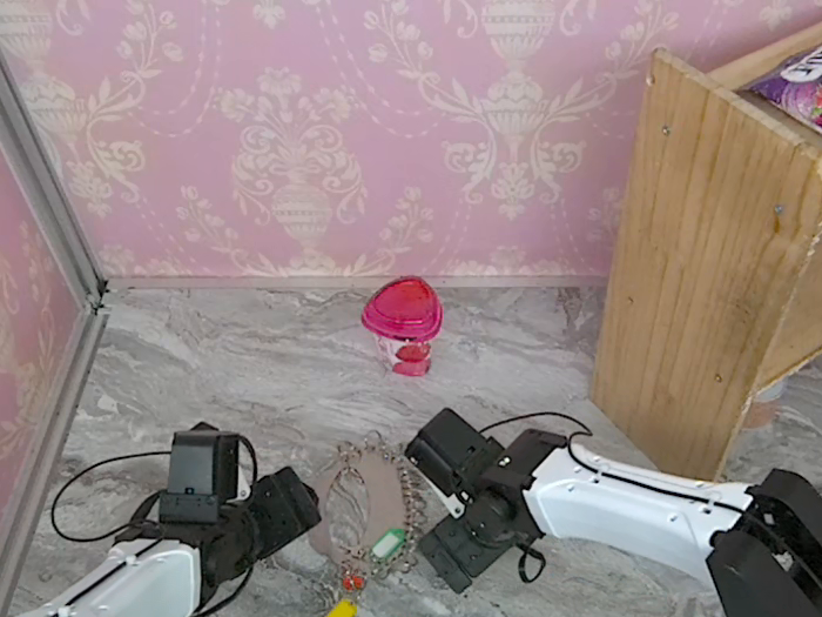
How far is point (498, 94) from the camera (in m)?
1.044
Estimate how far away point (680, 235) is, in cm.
81.1
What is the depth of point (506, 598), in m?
0.936
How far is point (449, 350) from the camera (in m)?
1.164
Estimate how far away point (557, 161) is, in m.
1.119
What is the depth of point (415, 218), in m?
1.186
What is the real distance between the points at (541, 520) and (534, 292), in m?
0.585
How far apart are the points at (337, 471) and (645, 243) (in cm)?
44.4
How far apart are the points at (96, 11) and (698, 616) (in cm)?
93.2
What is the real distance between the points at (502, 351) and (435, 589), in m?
0.352
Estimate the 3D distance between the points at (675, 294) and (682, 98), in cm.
20.2
